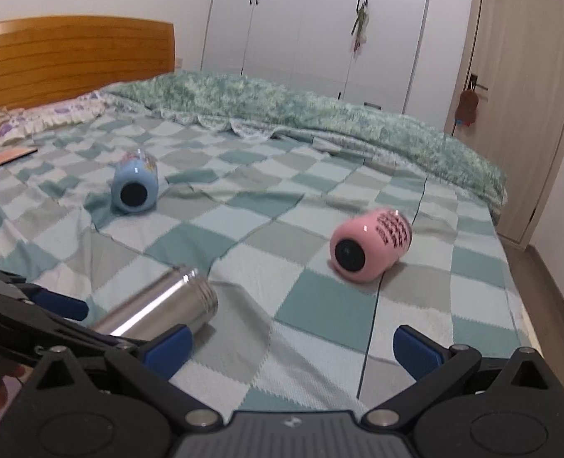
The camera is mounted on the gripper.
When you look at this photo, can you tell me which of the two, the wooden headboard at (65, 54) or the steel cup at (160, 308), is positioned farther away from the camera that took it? wooden headboard
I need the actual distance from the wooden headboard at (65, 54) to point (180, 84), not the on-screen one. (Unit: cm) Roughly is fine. 78
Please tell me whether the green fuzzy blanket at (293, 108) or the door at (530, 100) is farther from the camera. door
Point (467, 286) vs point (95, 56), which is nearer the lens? point (467, 286)
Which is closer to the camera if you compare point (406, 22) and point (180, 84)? point (180, 84)
